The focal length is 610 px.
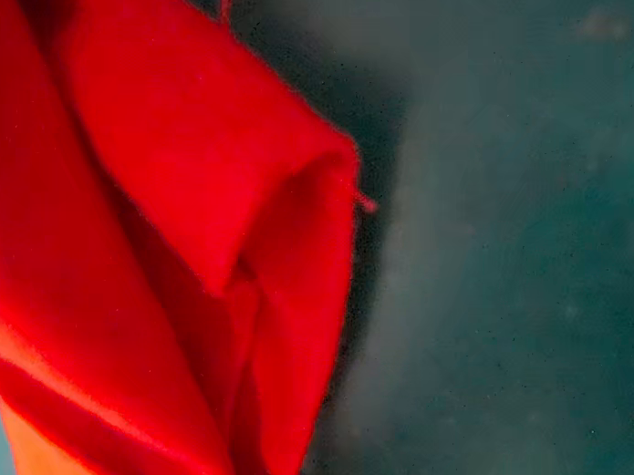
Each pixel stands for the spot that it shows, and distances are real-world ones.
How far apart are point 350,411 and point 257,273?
0.029 meters

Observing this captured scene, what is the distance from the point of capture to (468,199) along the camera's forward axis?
67mm

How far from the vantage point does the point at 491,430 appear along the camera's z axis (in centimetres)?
7.9

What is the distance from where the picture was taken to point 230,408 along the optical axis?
79 mm

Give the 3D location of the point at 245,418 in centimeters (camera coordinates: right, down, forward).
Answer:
(-0.9, 2.2, 8.3)

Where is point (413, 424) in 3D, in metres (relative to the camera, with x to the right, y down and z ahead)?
(0.014, 0.025, 0.086)

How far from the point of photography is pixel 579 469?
7.4cm

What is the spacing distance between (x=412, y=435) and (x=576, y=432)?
0.024 meters

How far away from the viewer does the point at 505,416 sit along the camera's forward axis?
77 millimetres

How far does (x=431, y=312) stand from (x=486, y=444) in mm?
20

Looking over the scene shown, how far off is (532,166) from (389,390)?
38 millimetres

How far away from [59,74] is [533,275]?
54mm

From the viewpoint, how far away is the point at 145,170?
0.220 ft

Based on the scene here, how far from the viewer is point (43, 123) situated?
6.5 centimetres

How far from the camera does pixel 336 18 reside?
0.215ft

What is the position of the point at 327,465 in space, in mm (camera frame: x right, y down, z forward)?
(2, 35, 99)

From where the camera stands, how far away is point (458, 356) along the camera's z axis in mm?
77

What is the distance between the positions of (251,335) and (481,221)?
0.102 ft
